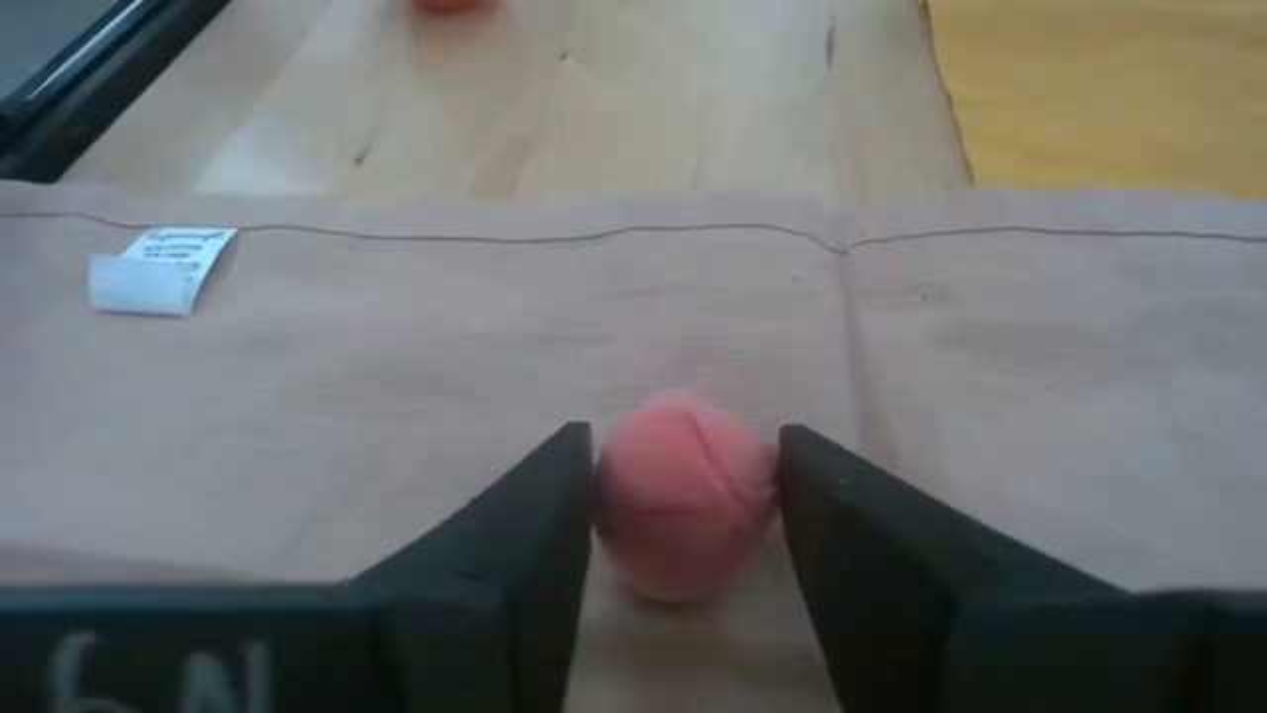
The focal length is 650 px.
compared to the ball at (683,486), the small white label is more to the left in this shot.
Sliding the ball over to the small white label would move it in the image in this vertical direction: up.
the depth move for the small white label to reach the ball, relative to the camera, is closer
